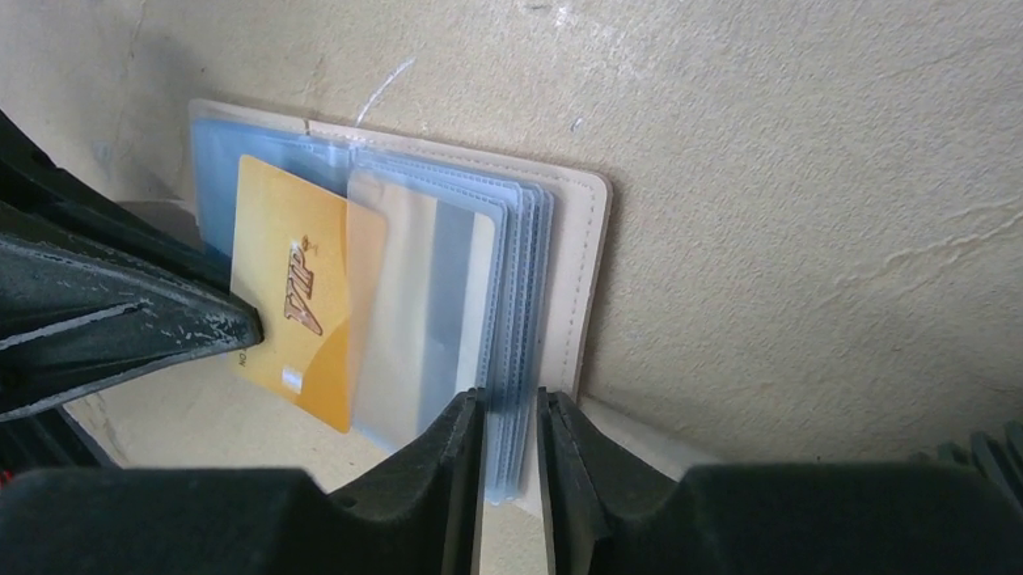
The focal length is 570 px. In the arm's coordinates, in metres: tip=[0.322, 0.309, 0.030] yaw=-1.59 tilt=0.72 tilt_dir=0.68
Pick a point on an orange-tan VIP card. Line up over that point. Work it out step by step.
Orange-tan VIP card: pixel (307, 279)
Spot straight below the gripper: (533, 398)
Gap right in the image ≈ -0.077 m
Gap up in the image ≈ 0.027 m
Image right, in the arm's axes = (cos(yaw), sin(yaw)) = (cos(-1.59), sin(-1.59)) = (-0.019, -1.000)
Image up, in the arm's axes = (-sin(yaw), cos(yaw)) = (1.000, -0.019)
Move = gap right × image right + gap up × image up = -0.077 × (-0.019, -1.000) + 0.027 × (1.000, -0.019) = (0.028, 0.076) m
New position = tip + move = (0.322, 0.309) + (0.028, 0.076) = (0.350, 0.385) m
Distance to move = √(0.028² + 0.076²) = 0.081 m
Lined up to begin with (within 0.02 m)? 0.081 ≥ 0.02, so no
